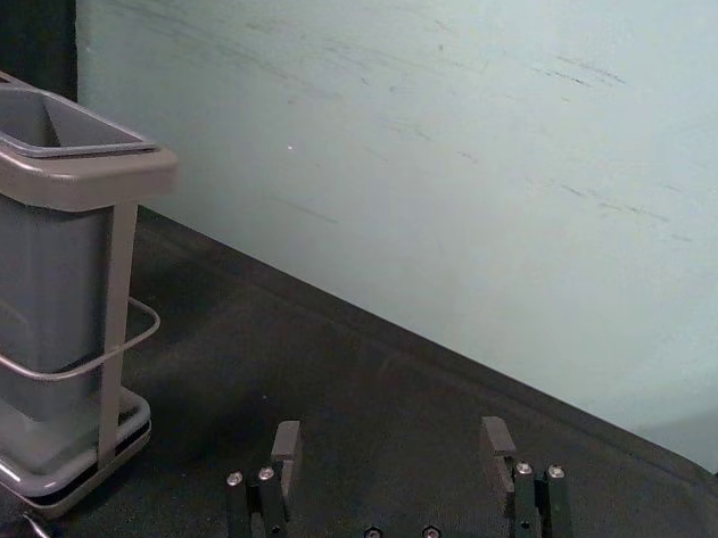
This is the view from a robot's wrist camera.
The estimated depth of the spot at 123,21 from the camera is 74.0 cm.
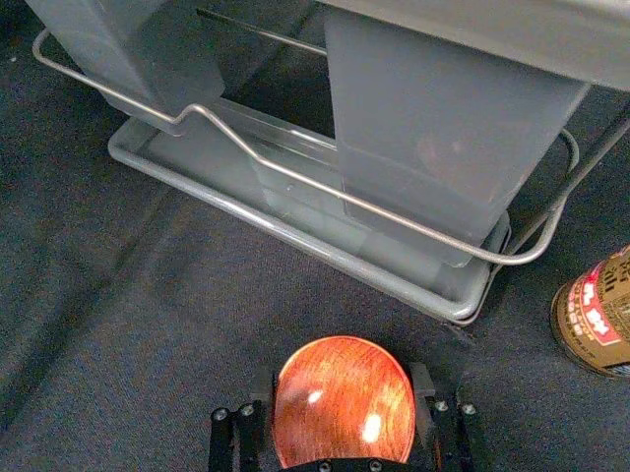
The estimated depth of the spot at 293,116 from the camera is 25.4 cm.
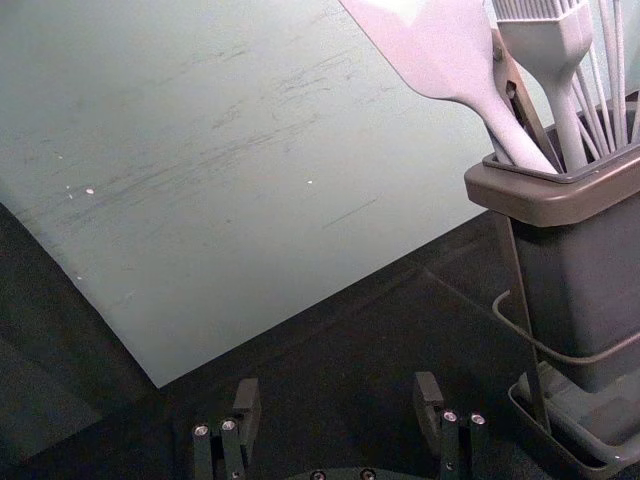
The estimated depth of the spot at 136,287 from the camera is 66.4 cm.
